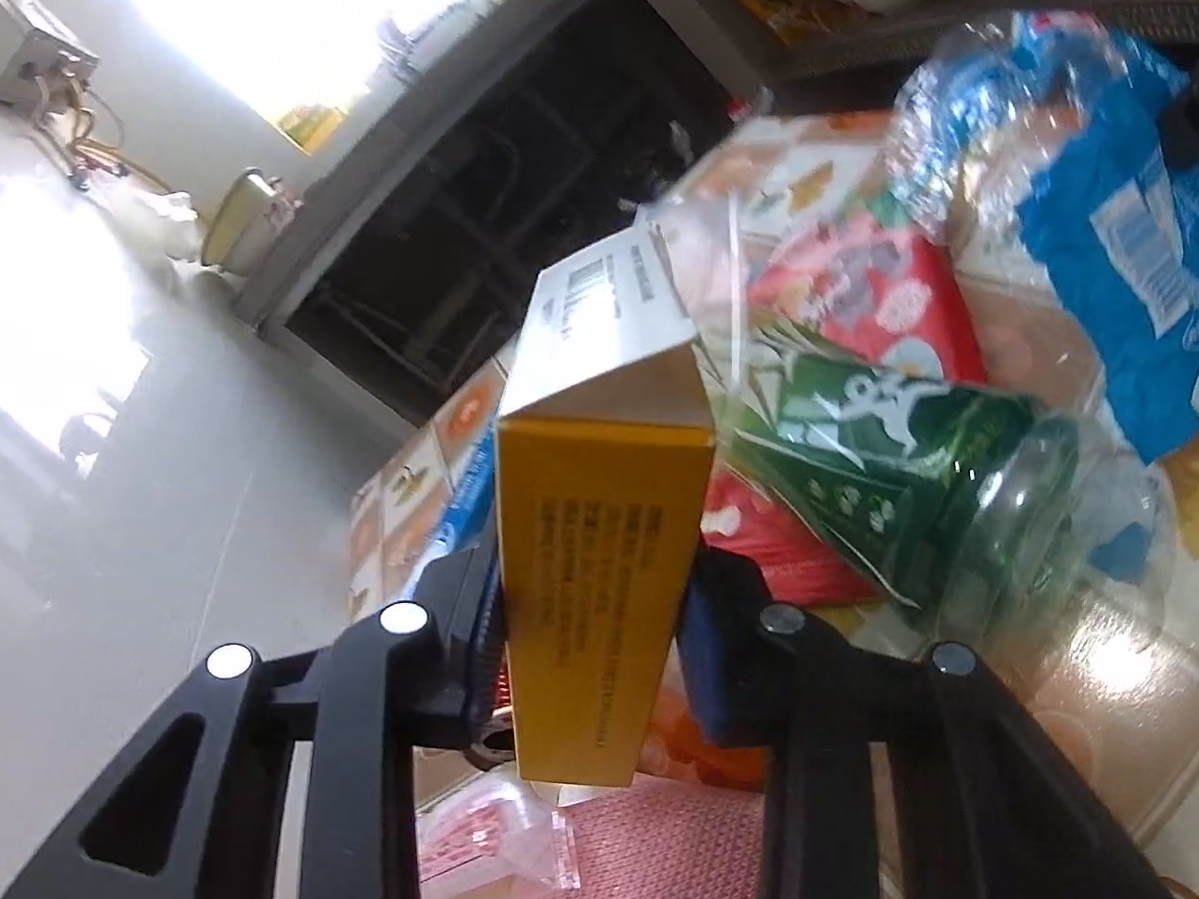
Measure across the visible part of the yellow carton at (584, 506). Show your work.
Actual size ≈ 3.1 cm
Endpoints: (498, 506), (701, 506)
Size in the image = 701 - 498 = 203 px
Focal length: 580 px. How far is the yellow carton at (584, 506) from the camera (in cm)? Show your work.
Distance = focal length × actual size / size in the image = 580 × 3.1 / 203 = 8.9 cm
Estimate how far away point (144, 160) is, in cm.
122.3
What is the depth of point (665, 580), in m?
0.090
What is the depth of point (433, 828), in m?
0.156
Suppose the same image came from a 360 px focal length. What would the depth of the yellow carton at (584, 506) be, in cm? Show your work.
Distance = focal length × actual size / size in the image = 360 × 3.1 / 203 = 5.5 cm
